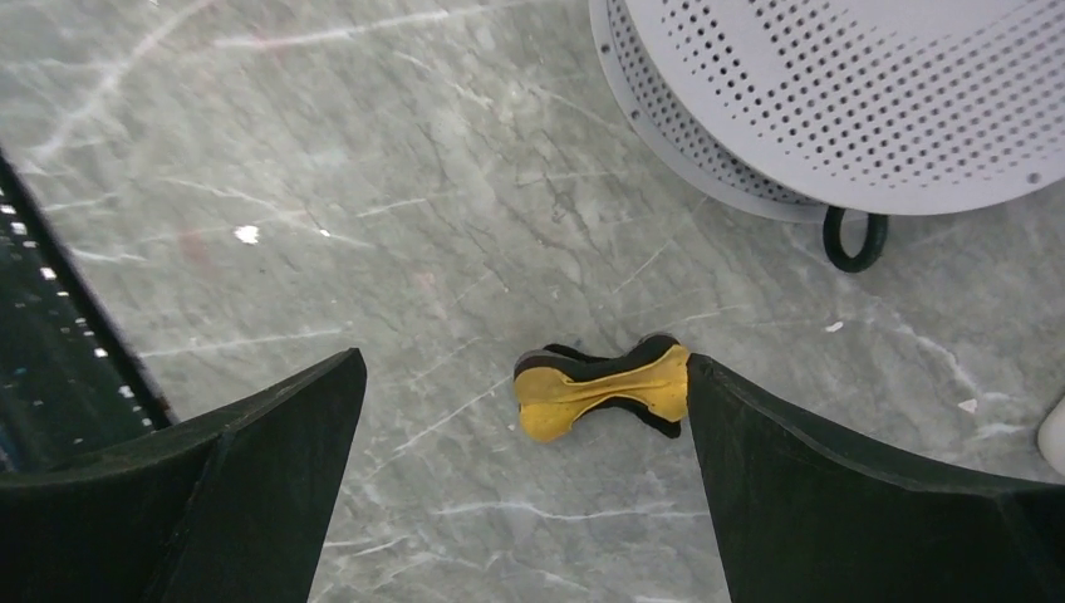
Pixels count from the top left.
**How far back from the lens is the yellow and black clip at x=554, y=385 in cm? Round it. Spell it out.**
twenty-two centimetres

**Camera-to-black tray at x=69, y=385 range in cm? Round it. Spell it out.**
twenty-four centimetres

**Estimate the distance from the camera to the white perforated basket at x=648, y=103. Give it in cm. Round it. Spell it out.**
twenty-three centimetres

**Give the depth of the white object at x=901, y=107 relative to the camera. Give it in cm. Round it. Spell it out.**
seventeen centimetres

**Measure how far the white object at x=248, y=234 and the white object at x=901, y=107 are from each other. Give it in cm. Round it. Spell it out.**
twenty-five centimetres

